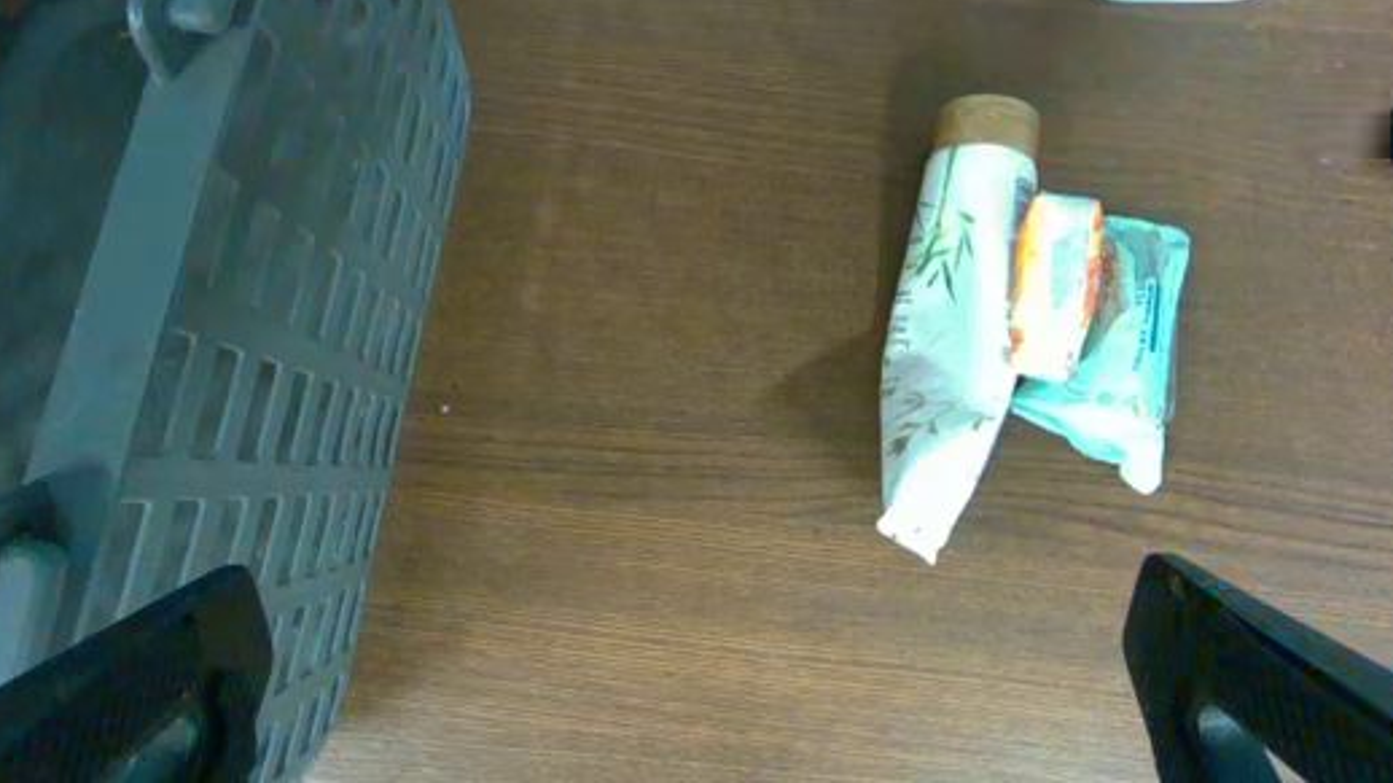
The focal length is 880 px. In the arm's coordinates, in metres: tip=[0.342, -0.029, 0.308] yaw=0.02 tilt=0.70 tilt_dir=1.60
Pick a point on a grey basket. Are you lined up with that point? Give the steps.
Grey basket: at (143, 240)
Going straight down, the gripper lands at: (706, 542)
Gap right in the image ≈ -0.111 m
Gap up in the image ≈ 0.061 m
Image right, in the arm's axes = (cos(yaw), sin(yaw)) = (cos(0.02), sin(0.02)) = (1.000, 0.020)
Image up, in the arm's axes = (-sin(yaw), cos(yaw)) = (-0.020, 1.000)
Move = gap right * image right + gap up * image up = -0.111 * (1.000, 0.020) + 0.061 * (-0.020, 1.000) = (-0.112, 0.059) m
Target = tip + move = (0.342, -0.029) + (-0.112, 0.059) = (0.230, 0.030) m
Length of the move = sqrt((-0.112)^2 + 0.059^2) = 0.127 m
Lined up (within 0.02 m)? 0.127 >= 0.02, so no
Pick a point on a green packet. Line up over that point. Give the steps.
Green packet: at (1106, 407)
Going straight down, the gripper lands at: (706, 542)
Gap right in the image ≈ 0.172 m
Gap up in the image ≈ 0.059 m
Image right, in the arm's axes = (cos(yaw), sin(yaw)) = (cos(0.02), sin(0.02)) = (1.000, 0.020)
Image up, in the arm's axes = (-sin(yaw), cos(yaw)) = (-0.020, 1.000)
Move = gap right * image right + gap up * image up = 0.172 * (1.000, 0.020) + 0.059 * (-0.020, 1.000) = (0.171, 0.062) m
Target = tip + move = (0.342, -0.029) + (0.171, 0.062) = (0.513, 0.033) m
Length of the move = sqrt(0.171^2 + 0.062^2) = 0.182 m
Lined up before moving (within 0.02 m)? 0.182 >= 0.02, so no
